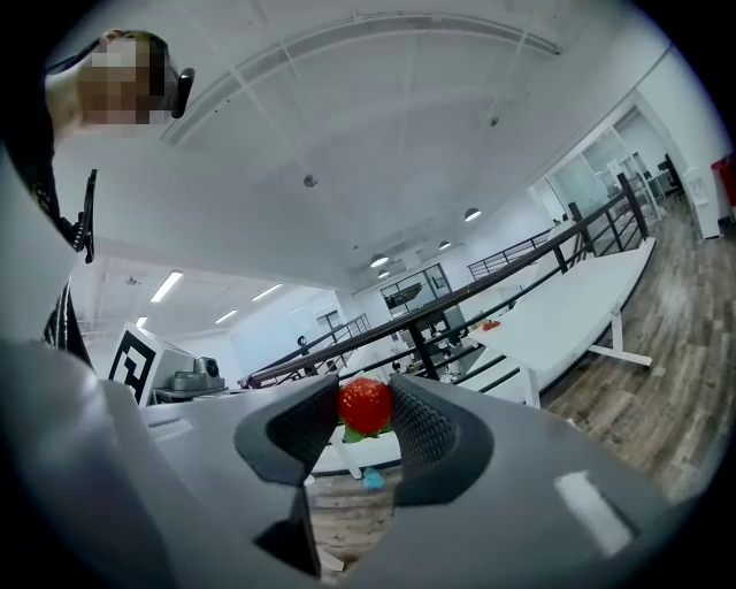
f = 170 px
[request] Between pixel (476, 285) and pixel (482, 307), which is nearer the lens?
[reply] The nearer one is pixel (476, 285).
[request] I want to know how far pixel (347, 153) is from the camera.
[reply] It's about 2.30m away.
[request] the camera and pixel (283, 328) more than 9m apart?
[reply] no
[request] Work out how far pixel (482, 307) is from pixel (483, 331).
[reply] approx 8.94m
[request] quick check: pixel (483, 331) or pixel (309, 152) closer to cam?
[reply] Looks like pixel (483, 331).
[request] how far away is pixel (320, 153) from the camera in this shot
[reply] Its depth is about 2.09m.
